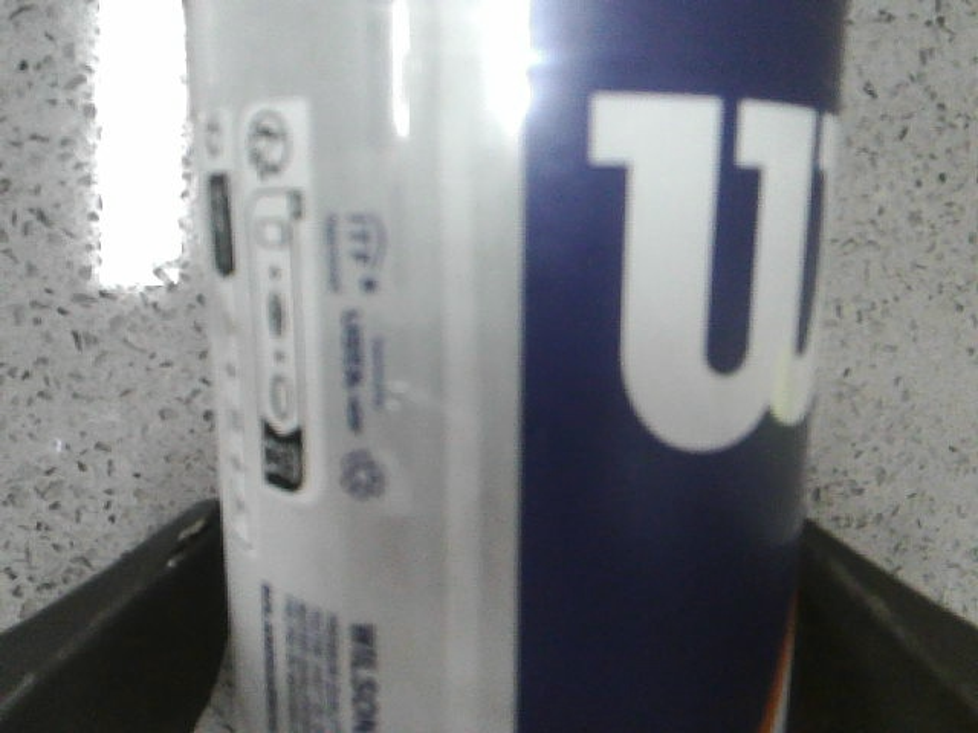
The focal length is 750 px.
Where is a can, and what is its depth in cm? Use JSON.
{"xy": [511, 232], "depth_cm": 6.0}
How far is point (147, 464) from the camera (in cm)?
12.7
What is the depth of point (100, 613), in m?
0.081
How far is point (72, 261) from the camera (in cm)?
11.9
